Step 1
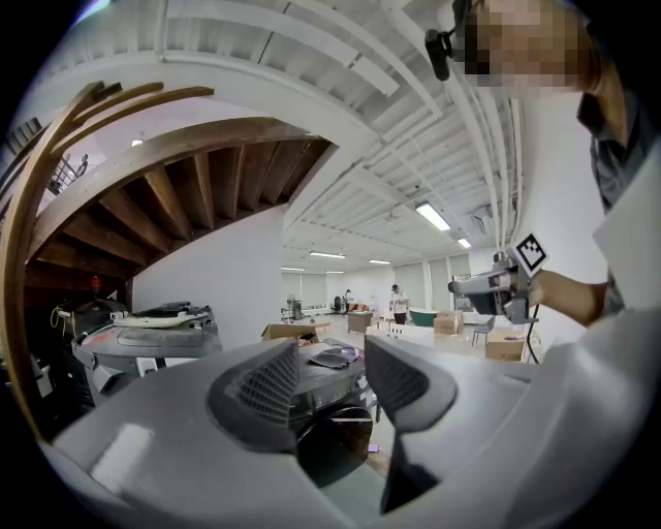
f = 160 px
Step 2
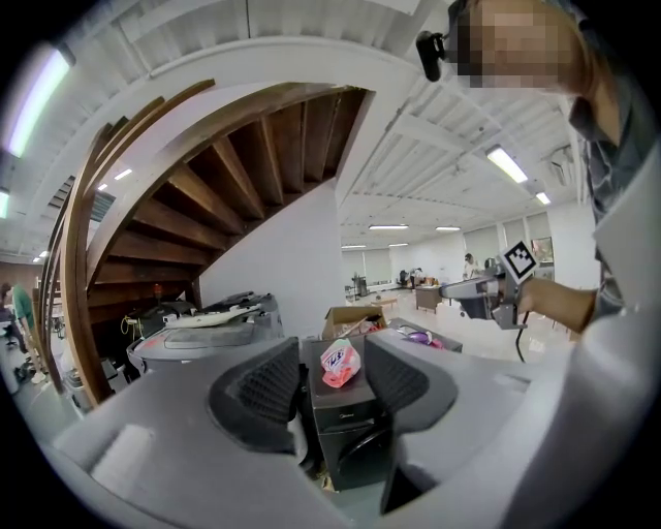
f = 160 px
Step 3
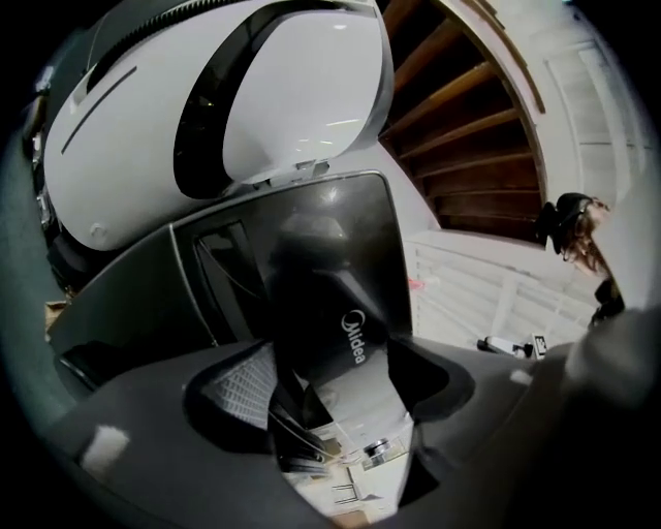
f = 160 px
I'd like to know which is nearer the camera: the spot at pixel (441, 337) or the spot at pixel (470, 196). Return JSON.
{"result": "spot at pixel (470, 196)"}
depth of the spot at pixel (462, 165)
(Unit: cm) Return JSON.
{"result_cm": 89}
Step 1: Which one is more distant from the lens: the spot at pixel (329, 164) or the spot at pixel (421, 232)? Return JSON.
{"result": "spot at pixel (421, 232)"}
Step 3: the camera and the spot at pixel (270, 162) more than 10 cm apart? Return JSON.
{"result": true}
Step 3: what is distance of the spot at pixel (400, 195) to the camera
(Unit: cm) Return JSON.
{"result_cm": 153}
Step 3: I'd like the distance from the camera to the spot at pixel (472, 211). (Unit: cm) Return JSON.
{"result_cm": 116}
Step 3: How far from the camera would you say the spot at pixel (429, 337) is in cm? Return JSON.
{"result_cm": 266}
